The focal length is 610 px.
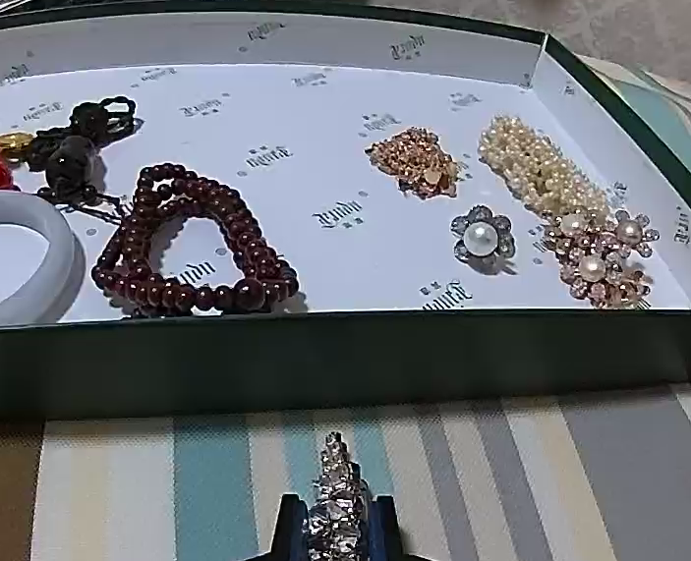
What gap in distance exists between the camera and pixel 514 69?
315 millimetres

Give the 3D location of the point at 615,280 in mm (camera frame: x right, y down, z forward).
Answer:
(91, -2, 192)

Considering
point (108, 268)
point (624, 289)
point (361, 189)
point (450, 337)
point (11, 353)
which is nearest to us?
point (11, 353)

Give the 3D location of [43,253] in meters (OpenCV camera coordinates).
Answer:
(-0.094, -0.011, 0.174)

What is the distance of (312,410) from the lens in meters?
0.15

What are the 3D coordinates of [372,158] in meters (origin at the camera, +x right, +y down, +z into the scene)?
(0.010, -0.048, 0.237)

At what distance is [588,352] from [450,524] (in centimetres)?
5.7

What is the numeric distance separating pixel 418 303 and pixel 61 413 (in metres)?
0.11

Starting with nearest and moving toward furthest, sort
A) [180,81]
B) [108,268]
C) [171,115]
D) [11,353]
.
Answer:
1. [11,353]
2. [108,268]
3. [171,115]
4. [180,81]

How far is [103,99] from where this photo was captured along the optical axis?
232 millimetres

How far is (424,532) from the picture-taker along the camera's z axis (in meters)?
0.13

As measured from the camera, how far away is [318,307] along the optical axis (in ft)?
0.57

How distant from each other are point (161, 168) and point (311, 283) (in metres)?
0.06

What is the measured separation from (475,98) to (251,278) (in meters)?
0.19

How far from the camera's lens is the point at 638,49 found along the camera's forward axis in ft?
2.46

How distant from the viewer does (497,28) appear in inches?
11.84

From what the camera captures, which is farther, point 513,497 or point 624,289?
point 624,289

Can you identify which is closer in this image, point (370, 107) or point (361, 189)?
point (361, 189)

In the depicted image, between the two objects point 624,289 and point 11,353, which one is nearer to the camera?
point 11,353

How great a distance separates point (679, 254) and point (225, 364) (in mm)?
182

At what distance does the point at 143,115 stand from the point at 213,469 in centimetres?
16.8

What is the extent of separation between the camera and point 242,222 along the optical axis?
0.18 m

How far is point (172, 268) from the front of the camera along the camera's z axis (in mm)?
177
